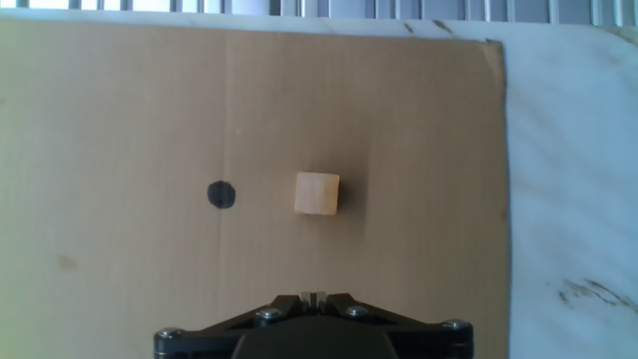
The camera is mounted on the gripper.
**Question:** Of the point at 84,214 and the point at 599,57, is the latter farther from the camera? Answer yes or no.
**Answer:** yes

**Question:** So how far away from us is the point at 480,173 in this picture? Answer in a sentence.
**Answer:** Measured from the camera, the point at 480,173 is 0.359 m away.

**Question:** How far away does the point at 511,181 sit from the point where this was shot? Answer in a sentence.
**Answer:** From where the picture was taken, the point at 511,181 is about 0.365 m away.

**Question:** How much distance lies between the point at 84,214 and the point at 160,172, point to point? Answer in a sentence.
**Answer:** The 3D distance between the point at 84,214 and the point at 160,172 comes to 0.062 m.

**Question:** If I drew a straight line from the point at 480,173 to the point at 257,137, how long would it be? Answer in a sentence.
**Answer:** The direct distance between the point at 480,173 and the point at 257,137 works out to 0.179 m.

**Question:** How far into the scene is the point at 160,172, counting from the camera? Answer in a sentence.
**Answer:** The distance between the camera and the point at 160,172 comes out to 0.336 m.

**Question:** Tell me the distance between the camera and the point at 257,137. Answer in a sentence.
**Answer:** The camera is separated from the point at 257,137 by 0.345 m.

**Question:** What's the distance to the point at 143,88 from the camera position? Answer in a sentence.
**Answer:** The camera sees the point at 143,88 at a depth of 0.340 m.

